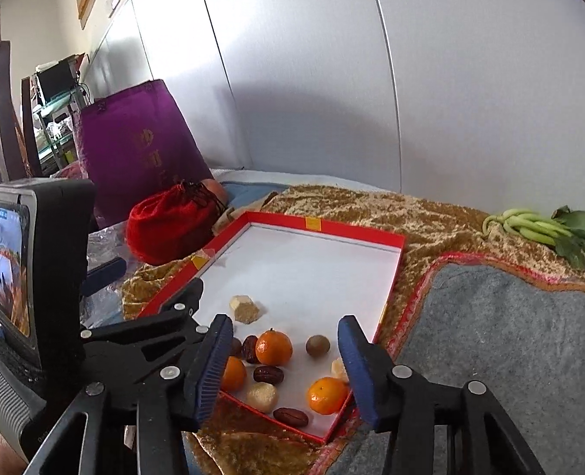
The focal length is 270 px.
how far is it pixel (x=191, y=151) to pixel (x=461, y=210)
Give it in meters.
0.559 meters.

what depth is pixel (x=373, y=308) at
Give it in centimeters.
27.8 centimeters.

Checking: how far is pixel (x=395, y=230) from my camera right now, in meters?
0.361 meters.

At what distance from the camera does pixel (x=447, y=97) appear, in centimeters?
30.8 centimeters.

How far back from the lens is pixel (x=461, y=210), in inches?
14.8 inches.

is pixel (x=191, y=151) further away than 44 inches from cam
No.

